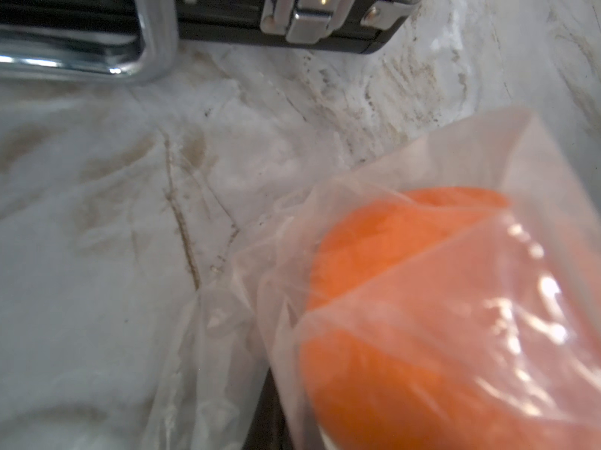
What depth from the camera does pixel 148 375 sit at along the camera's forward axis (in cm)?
7.9

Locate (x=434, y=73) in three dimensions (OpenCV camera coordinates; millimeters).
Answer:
(72, -77, 144)

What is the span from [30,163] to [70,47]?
36 mm

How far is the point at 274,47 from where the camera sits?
0.364 ft

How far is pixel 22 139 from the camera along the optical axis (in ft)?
0.245

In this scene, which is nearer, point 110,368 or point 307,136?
point 110,368

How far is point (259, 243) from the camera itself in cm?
9.8

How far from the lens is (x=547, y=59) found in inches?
7.23

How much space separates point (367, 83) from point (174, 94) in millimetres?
88

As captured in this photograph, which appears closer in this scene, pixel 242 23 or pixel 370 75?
pixel 242 23

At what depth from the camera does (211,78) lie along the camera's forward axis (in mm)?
99

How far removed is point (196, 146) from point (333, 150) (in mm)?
58

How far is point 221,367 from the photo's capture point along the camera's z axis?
8.7 centimetres

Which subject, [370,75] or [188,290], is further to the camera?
[370,75]

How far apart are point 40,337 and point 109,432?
3.5 cm

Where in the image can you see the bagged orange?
(437, 312)

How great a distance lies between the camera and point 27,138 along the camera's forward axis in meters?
0.075

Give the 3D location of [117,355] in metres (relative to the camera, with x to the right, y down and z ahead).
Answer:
(-0.059, 0.040, 0.077)
